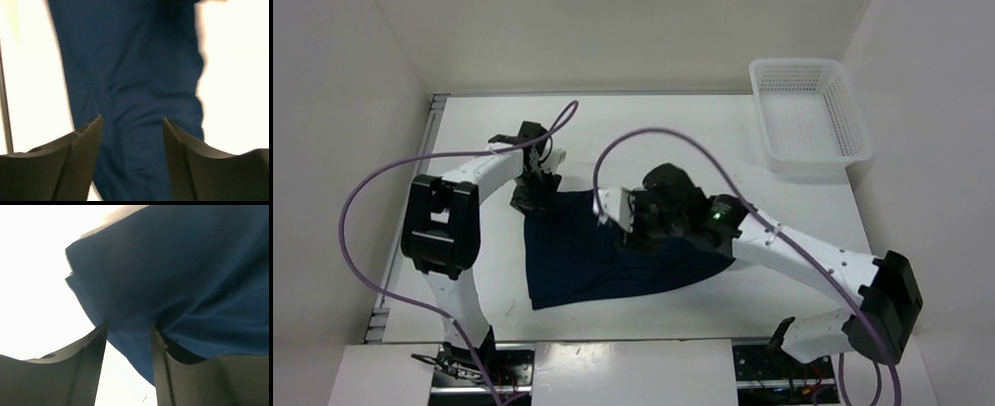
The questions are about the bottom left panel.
Input: What is the direct line distance between the shorts at (189,268) and the spot at pixel (151,223), in cm? Round it. Reply in plain English.
Output: Looks like 4 cm.
Input: I'd like to know the distance between the spot at pixel (189,346) and the spot at pixel (117,312). Give it in cm. Round it. Reply in plain English.
Output: Just about 9 cm.
Input: From where the camera stands, is the spot at pixel (134,370) or the shorts at (189,268) closer? Reply in plain English.
Output: Closer: the shorts at (189,268)
Input: Pick the farther one: the spot at pixel (151,223) or the spot at pixel (36,352). Reply in plain English.
Output: My answer is the spot at pixel (36,352).
Input: Camera-to-spot at pixel (117,312) range, in cm? Round it. Reply in plain English.
Output: 14 cm from the camera.
Input: closest to cam between the spot at pixel (189,346) and the spot at pixel (67,258)? Reply in plain English.
Output: The spot at pixel (67,258) is the nearer one.
